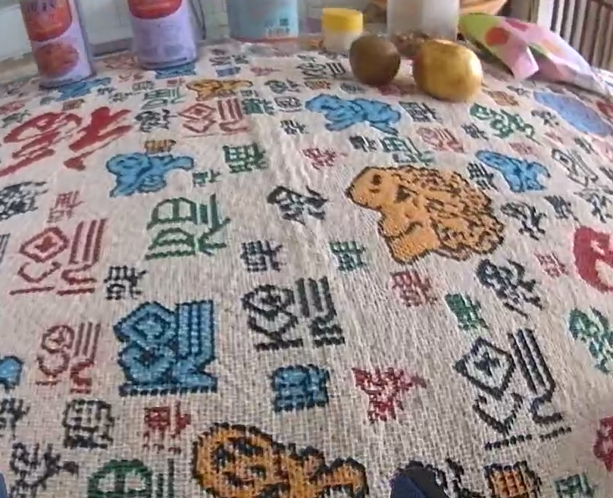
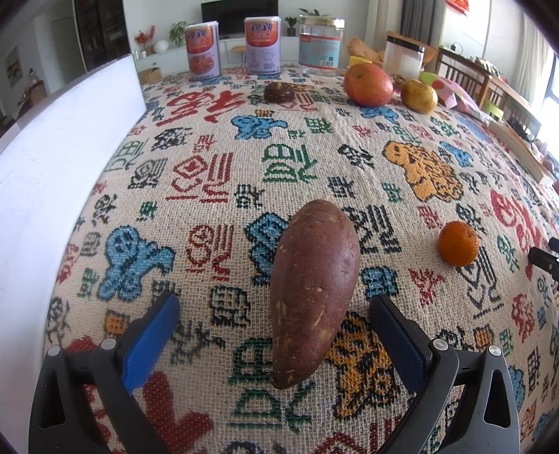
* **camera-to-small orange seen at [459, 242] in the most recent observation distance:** 0.112 m
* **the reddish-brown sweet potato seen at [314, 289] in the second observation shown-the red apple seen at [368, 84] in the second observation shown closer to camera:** The reddish-brown sweet potato
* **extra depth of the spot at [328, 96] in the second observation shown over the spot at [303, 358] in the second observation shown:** 0.215 m
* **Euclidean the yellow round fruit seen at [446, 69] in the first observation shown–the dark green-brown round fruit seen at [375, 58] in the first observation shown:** 0.065 m
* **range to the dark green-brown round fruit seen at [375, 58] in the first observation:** 0.403 m
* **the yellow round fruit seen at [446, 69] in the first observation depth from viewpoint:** 0.382 m
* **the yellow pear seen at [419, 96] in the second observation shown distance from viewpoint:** 0.265 m
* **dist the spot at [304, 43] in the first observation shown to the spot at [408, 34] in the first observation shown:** 0.124 m
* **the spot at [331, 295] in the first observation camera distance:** 0.215 m
